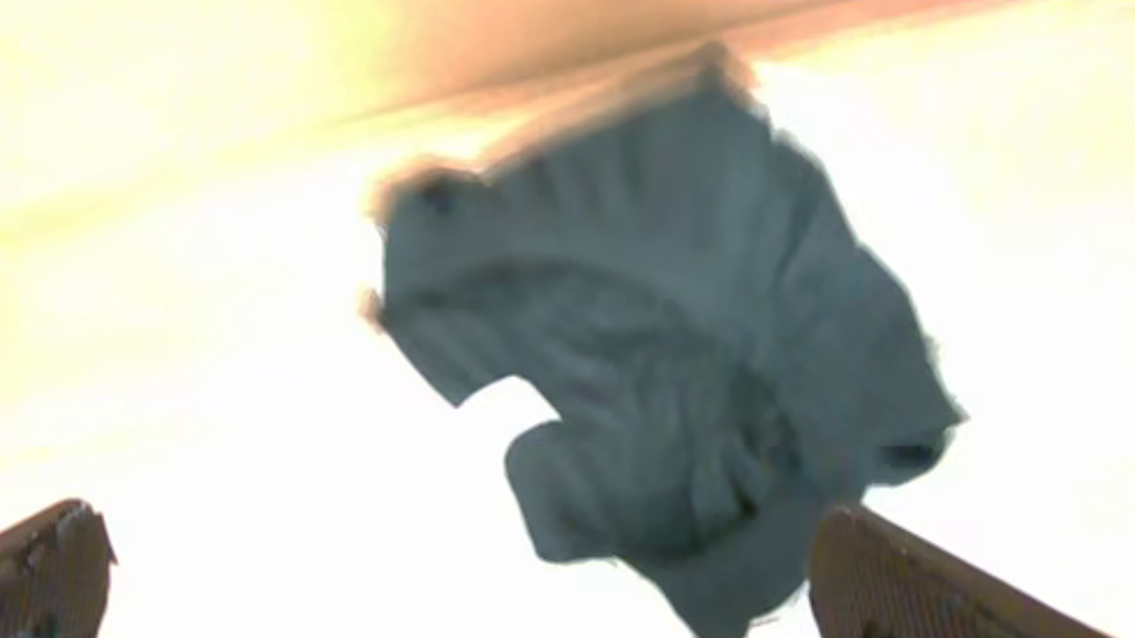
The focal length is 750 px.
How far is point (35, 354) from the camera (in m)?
0.481
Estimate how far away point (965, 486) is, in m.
0.346
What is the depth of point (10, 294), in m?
0.497
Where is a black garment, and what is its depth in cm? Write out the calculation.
Position in the image: (641, 271)
Edge pixels: (507, 462), (846, 229)
Span in pixels = sqrt((846 - 507)**2 + (462 - 229)**2) = 411 px
Physical span ~ 15.0 cm
Depth = focal length * physical span / span in pixels = 750 * 15.0 / 411 = 27.4 cm
